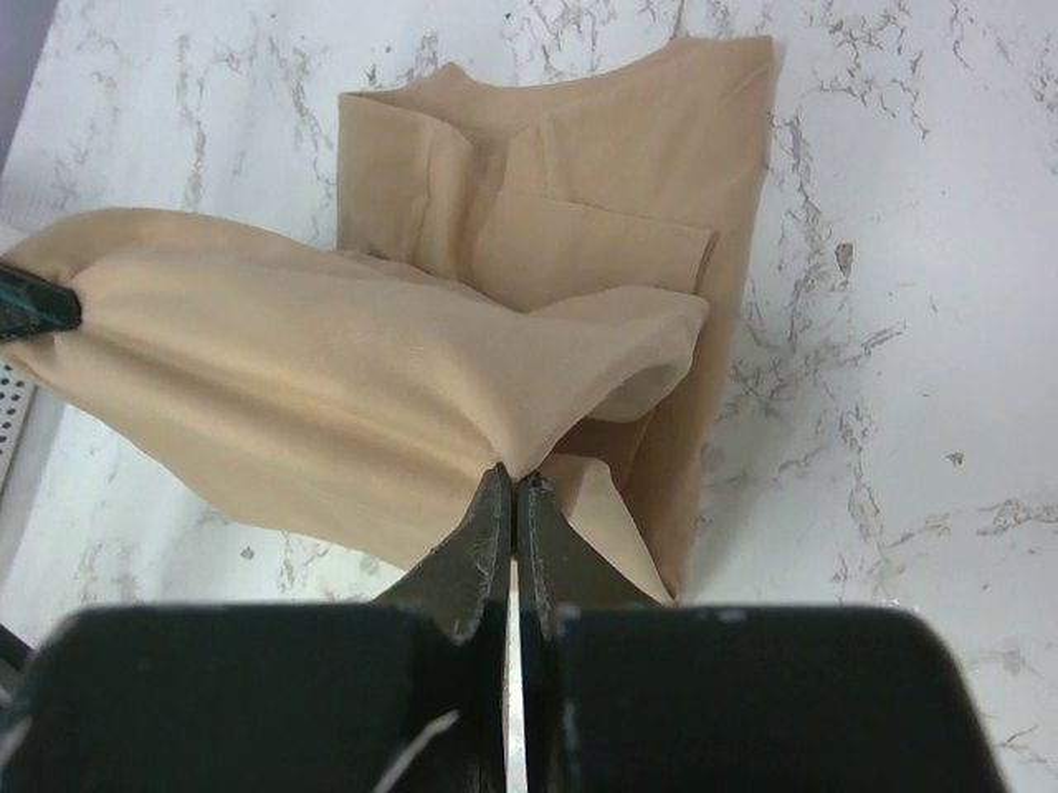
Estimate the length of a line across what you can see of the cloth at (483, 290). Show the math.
Actual size ≈ 28.7 cm
Edge pixels: (34, 234), (732, 321)
Size in the image = sqrt((732 - 34)^2 + (321 - 234)^2) = 703 px
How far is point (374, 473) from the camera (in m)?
0.182
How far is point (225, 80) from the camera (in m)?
0.472
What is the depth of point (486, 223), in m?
0.362
